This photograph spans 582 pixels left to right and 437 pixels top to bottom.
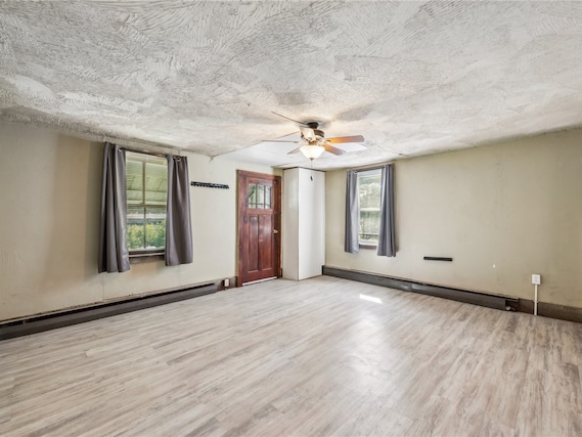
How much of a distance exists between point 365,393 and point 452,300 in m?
3.04

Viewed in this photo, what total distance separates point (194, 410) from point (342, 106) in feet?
9.13

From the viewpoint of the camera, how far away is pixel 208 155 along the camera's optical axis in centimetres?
478

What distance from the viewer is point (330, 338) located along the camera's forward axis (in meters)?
2.98

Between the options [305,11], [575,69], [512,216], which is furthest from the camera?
[512,216]

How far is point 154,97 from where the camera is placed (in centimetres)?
253

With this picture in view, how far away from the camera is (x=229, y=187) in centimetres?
518

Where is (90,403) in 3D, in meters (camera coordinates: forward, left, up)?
(1.99, 1.42, -1.32)

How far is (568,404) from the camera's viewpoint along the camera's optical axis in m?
1.84

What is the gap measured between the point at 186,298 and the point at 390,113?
157 inches

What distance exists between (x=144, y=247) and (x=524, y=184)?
5.58 metres

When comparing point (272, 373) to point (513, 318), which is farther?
point (513, 318)

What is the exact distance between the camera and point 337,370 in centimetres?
233

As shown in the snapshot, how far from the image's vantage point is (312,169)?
6.04 m

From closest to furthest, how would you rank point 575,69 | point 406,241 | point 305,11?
point 305,11
point 575,69
point 406,241

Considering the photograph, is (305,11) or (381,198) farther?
(381,198)

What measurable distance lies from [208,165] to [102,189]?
168cm

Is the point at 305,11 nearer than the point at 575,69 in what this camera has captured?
Yes

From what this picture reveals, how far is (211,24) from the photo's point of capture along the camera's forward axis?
61.5 inches

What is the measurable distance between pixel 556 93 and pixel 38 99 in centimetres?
471

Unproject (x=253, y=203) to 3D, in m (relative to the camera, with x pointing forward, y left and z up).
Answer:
(5.60, 0.76, 0.31)

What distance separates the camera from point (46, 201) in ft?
11.2

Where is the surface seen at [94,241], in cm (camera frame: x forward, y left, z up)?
(372, 261, -30)
